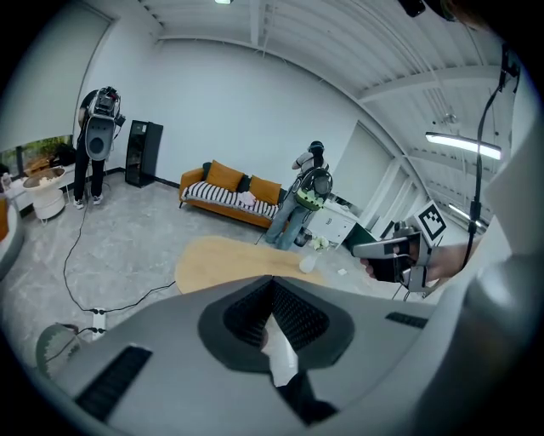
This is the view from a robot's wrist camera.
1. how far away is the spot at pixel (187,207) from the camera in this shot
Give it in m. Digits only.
1.70
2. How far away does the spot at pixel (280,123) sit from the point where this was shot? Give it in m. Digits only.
1.74
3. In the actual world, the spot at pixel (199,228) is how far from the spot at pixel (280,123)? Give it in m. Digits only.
1.92
